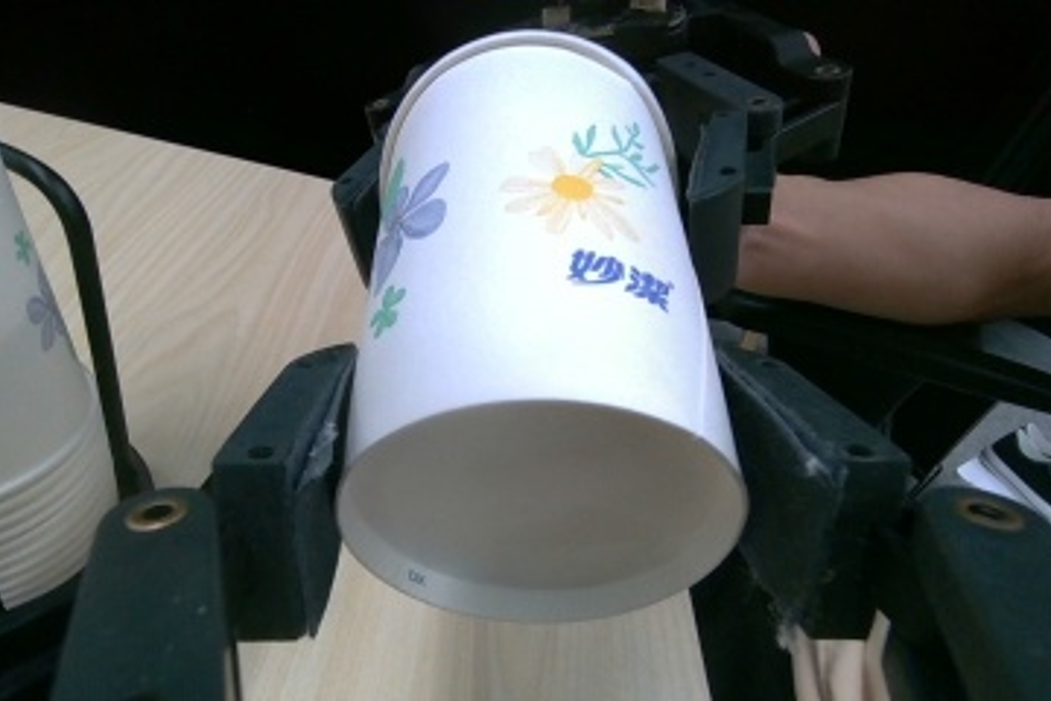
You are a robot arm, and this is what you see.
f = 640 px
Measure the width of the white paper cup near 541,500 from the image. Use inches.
Approximately 1.9in
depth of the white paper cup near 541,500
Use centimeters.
Approximately 8.0cm
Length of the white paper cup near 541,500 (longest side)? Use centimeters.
Approximately 9.7cm
